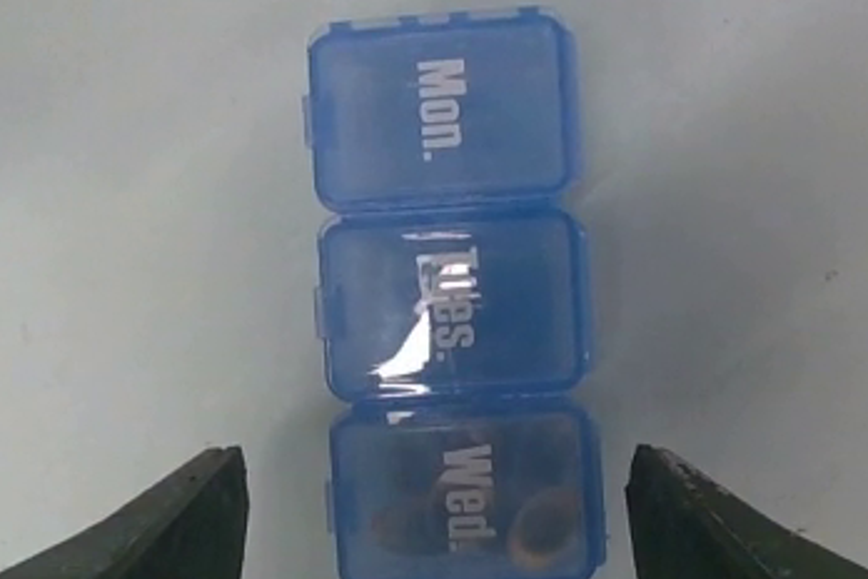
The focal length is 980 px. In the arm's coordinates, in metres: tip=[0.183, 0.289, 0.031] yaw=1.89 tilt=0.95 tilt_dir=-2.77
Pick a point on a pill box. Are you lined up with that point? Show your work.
Pill box: pixel (450, 303)
Where the gripper would land, going straight down: (434, 468)
Gap right in the image ≈ 0.004 m
Gap up in the image ≈ 0.025 m
Image right, in the arm's axes = (cos(yaw), sin(yaw)) = (cos(1.89), sin(1.89)) = (-0.314, 0.949)
Image up, in the arm's axes = (-sin(yaw), cos(yaw)) = (-0.949, -0.314)
Move = gap right × image right + gap up × image up = 0.004 × (-0.314, 0.949) + 0.025 × (-0.949, -0.314) = (-0.025, -0.004) m
New position = tip + move = (0.183, 0.289) + (-0.025, -0.004) = (0.158, 0.285) m
Distance to move = √((-0.025)² + (-0.004)²) = 0.025 m
Lined up (within 0.02 m)? 0.025 ≥ 0.02, so no
